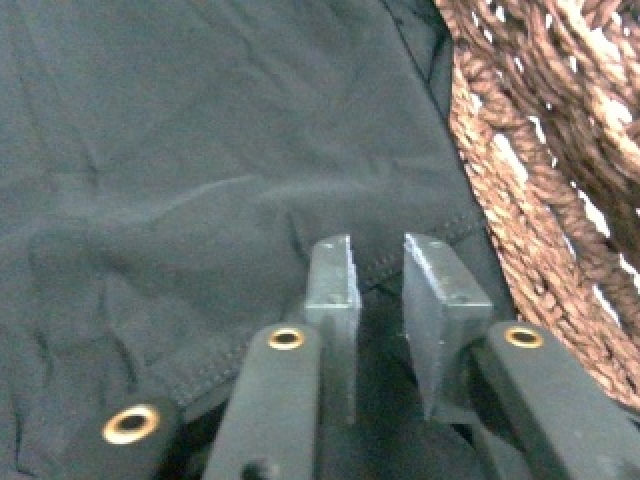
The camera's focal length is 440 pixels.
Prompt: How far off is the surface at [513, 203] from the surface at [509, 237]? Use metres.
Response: 0.011

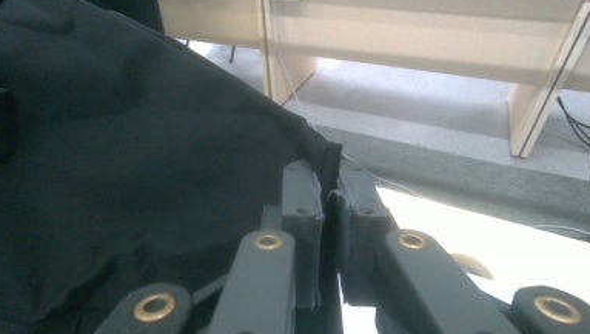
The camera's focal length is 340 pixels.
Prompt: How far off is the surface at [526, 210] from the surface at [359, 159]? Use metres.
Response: 0.636

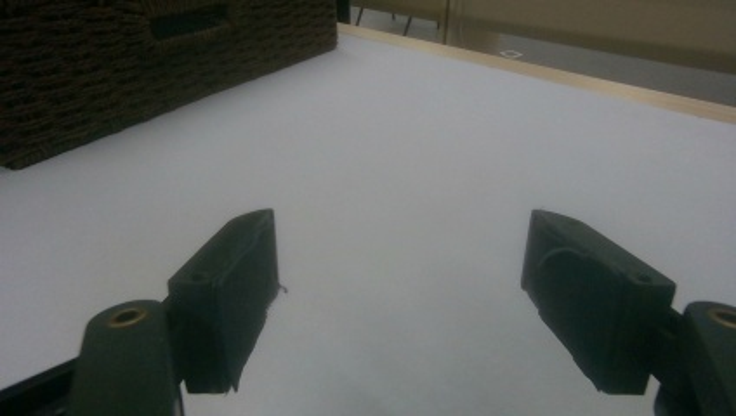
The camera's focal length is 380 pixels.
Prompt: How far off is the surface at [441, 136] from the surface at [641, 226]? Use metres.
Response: 0.165

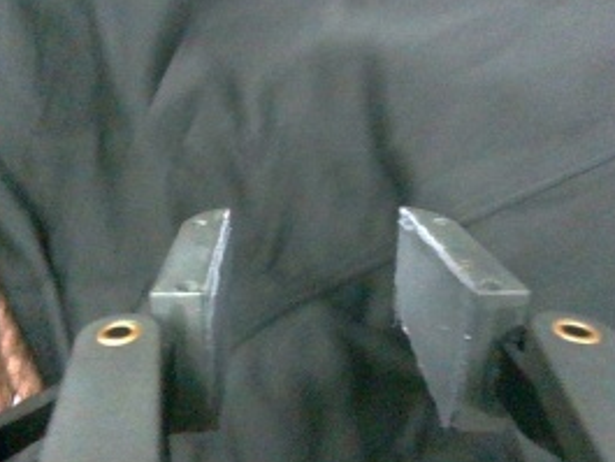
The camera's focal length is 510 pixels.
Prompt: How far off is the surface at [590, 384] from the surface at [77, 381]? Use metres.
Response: 0.061

